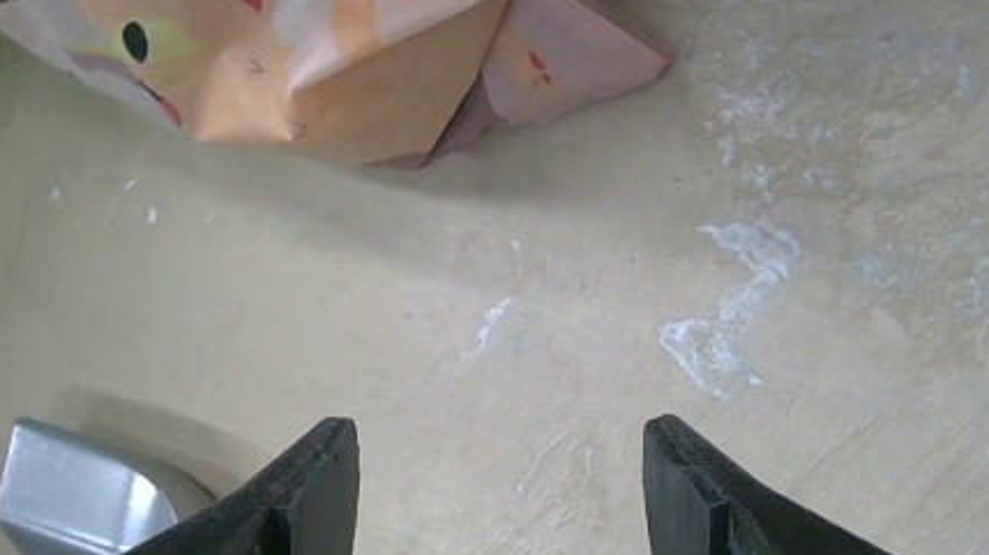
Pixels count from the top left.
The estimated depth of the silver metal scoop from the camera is 41.2 cm.
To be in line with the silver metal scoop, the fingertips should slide 19.4 cm to the left.
